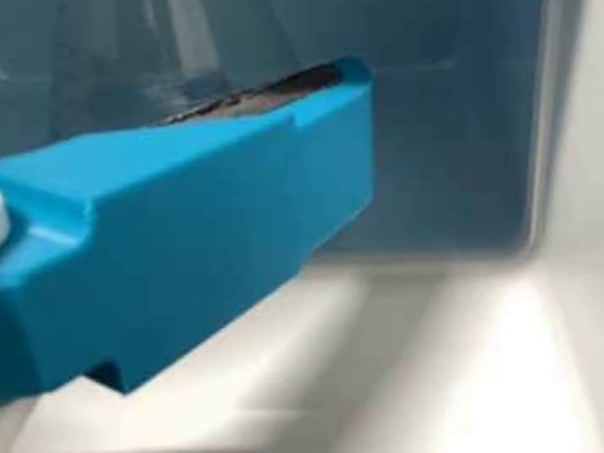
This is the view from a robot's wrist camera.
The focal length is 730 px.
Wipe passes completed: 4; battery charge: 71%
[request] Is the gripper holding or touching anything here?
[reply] No, it doesn't appear to be holding or touching anything.
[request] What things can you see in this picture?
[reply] A blue gripper part, a dark bluish panel with a pale border, and pale surfaces
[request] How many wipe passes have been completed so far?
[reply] 4 wipe passes have been completed.
[request] Distance to the surface at (389,26) exceeds distance to the surface at (397,320) by how much?
[reply] By about 11.0 centimetres.
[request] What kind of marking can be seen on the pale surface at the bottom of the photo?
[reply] Soft bands of light and shadow
[request] Who's closer to the camera, the surface at (350,9) or the spot at (409,391)?
[reply] The spot at (409,391) is the nearer one.
